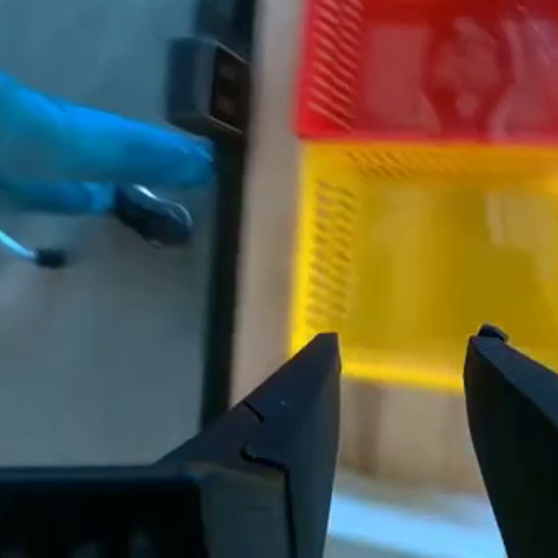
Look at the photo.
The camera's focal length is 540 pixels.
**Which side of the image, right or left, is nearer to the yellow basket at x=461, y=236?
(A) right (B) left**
A

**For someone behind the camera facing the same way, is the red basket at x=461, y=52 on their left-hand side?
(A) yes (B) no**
B

